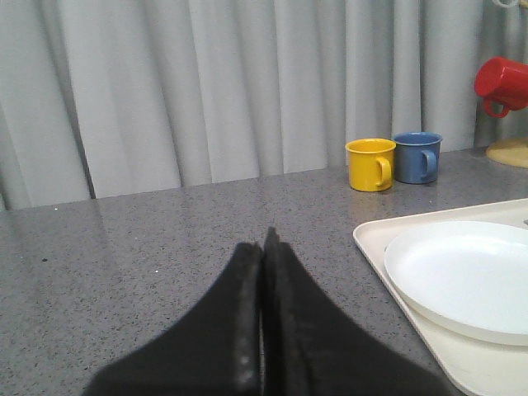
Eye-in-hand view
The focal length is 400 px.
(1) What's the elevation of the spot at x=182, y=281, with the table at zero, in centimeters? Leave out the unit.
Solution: 0.0
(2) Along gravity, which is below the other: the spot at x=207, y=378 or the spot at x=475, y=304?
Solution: spot at x=475, y=304
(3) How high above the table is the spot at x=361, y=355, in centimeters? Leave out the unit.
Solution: 20.4
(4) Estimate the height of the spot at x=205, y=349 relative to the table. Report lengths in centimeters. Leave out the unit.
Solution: 20.7
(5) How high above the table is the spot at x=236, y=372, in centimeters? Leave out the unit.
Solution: 20.8
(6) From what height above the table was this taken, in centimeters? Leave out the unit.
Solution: 25.3
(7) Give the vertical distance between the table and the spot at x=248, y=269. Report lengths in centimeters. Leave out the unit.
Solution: 19.8
